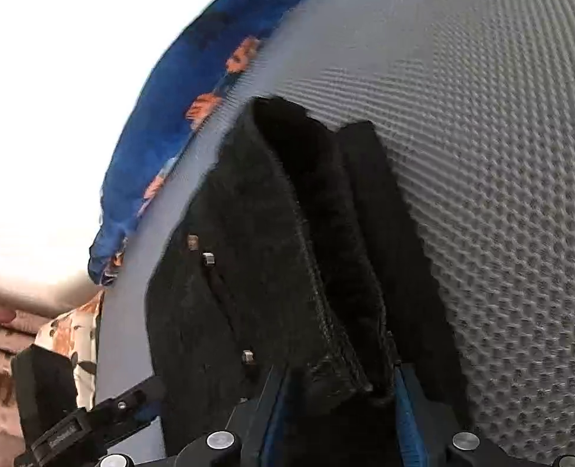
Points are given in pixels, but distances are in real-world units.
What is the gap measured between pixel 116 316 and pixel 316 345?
0.70 meters

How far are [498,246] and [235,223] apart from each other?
0.386 ft

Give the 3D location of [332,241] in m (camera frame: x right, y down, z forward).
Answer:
(0.018, 0.003, 0.143)

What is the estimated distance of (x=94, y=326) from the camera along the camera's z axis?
2.900 feet

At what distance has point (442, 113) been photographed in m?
0.17

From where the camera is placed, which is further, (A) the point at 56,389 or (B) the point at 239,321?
(A) the point at 56,389

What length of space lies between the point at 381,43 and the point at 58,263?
109.6cm

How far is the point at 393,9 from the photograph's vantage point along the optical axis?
240mm

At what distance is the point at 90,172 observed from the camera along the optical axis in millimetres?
698

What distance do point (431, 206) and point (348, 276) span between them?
2.13 inches

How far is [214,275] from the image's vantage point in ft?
0.63

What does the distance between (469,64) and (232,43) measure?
0.36 metres

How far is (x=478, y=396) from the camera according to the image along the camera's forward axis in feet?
0.35

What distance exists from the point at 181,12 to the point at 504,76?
479 millimetres

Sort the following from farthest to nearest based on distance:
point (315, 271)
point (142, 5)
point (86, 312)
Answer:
point (86, 312), point (142, 5), point (315, 271)

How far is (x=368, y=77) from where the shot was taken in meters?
0.23

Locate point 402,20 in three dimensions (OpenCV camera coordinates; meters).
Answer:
(0.077, -0.159, 0.225)

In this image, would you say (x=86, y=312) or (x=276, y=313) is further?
(x=86, y=312)

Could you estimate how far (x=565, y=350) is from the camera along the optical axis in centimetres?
8.6

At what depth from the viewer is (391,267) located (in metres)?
0.14

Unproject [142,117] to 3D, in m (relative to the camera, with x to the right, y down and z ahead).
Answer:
(-0.231, -0.185, 0.522)

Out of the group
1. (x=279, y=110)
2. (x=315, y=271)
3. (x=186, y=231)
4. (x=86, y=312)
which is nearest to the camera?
(x=315, y=271)
